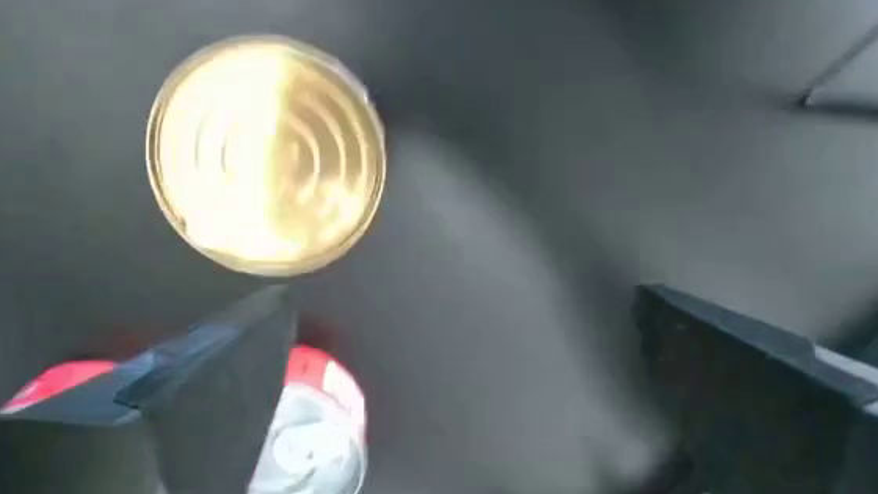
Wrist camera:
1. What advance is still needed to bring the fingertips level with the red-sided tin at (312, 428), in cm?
8.8 cm
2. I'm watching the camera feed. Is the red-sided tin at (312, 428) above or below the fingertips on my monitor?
below
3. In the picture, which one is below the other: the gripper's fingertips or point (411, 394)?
point (411, 394)
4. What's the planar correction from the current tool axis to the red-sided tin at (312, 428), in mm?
60 mm left / 117 mm down
